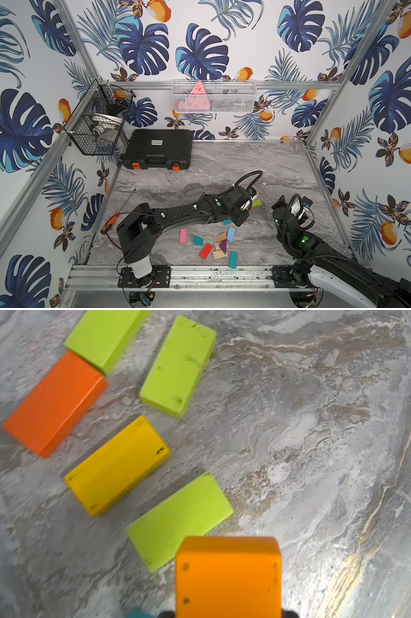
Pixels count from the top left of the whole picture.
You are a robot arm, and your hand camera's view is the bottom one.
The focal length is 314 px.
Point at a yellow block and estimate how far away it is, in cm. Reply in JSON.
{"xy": [117, 465], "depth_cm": 19.1}
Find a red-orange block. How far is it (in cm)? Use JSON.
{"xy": [56, 404], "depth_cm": 19.4}
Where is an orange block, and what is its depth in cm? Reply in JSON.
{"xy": [228, 576], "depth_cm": 8.1}
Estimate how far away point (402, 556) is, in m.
0.211
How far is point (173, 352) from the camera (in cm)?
20.5
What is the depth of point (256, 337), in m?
0.229
